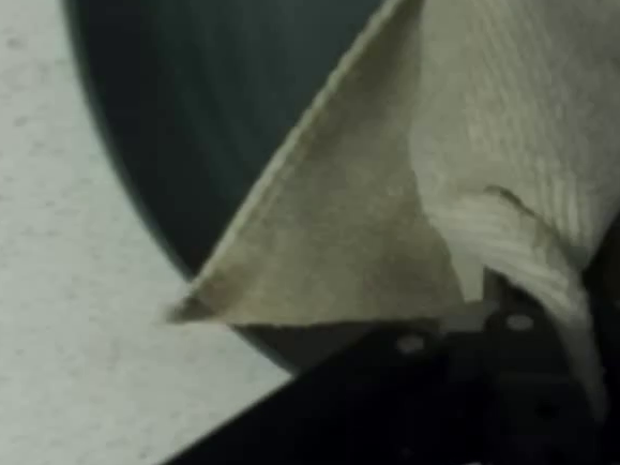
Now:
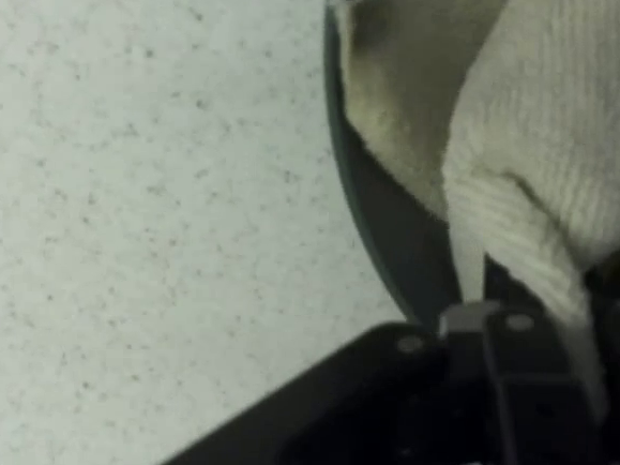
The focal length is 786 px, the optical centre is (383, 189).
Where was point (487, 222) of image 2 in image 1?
moved
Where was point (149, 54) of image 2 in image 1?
out of view
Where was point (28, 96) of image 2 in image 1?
out of view
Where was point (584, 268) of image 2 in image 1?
on the gripper
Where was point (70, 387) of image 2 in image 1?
out of view
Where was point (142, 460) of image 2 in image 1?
out of view
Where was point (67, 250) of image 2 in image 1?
out of view
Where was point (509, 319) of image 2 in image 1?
on the gripper
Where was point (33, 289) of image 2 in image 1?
out of view
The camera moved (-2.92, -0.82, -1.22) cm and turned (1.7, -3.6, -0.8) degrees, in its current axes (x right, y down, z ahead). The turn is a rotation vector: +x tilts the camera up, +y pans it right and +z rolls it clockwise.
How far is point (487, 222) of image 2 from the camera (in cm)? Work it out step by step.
Same point in image 1: it moved, so can't triangulate
Depth ~ 15.0 cm
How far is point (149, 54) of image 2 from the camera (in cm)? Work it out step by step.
Same point in image 1: out of view, so can't triangulate
Depth ~ 20.7 cm
